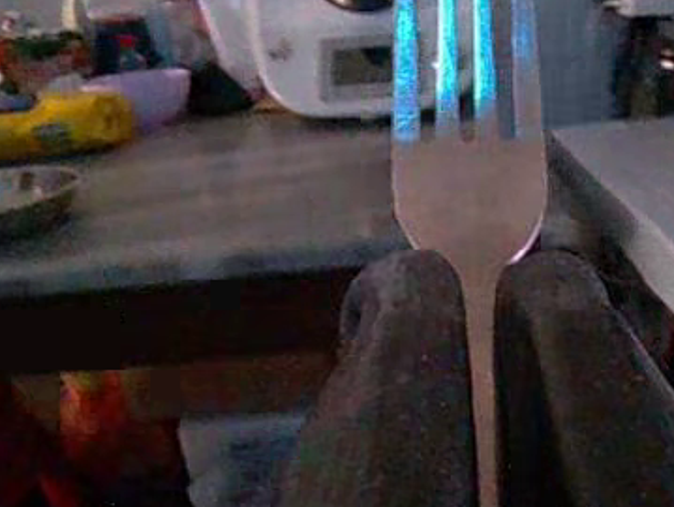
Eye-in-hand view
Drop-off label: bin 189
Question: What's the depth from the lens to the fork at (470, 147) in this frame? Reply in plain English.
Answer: About 12.1 cm.

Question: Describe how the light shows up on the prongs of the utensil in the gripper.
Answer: The prongs have bright, speckled blue streaks of light on them.

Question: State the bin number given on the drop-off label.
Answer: The drop-off label gives bin 189.

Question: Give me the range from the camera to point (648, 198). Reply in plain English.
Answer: That's 52.8 cm.

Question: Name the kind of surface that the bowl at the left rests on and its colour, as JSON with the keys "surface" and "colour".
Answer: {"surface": "countertop", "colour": "grey"}

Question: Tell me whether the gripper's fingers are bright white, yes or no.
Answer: No, they're dark.

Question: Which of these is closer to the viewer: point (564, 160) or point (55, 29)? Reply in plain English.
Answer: point (564, 160)

